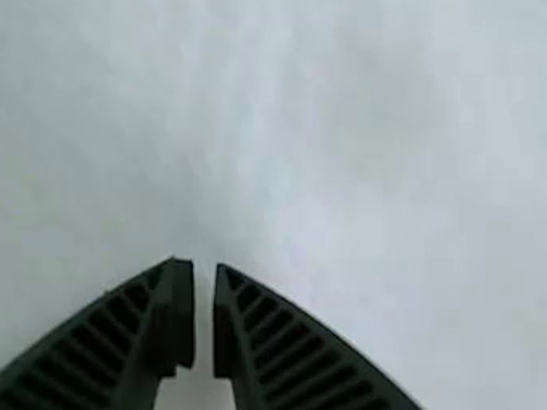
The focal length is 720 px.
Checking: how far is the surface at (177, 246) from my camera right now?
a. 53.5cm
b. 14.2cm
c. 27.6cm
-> b
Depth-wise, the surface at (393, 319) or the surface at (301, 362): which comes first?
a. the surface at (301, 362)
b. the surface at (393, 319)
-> a
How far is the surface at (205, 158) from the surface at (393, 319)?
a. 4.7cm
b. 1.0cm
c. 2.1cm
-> a
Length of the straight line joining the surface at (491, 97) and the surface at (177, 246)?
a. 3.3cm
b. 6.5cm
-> b
